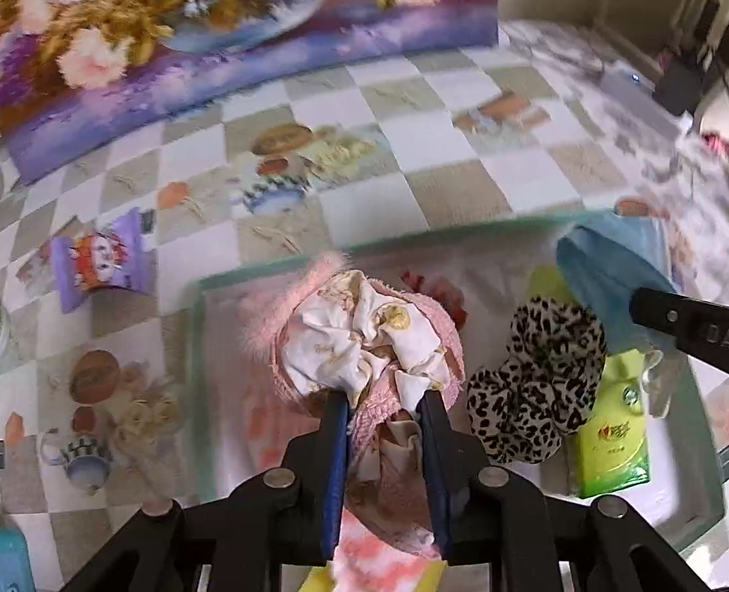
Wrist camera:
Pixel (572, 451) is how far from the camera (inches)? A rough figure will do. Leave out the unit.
7
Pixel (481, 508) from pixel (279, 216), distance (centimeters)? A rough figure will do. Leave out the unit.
25
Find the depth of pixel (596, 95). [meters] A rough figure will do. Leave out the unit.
0.34
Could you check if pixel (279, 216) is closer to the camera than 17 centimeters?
no
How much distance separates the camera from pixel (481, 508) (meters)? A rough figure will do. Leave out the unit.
0.07
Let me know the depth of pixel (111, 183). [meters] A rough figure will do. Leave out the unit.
0.31
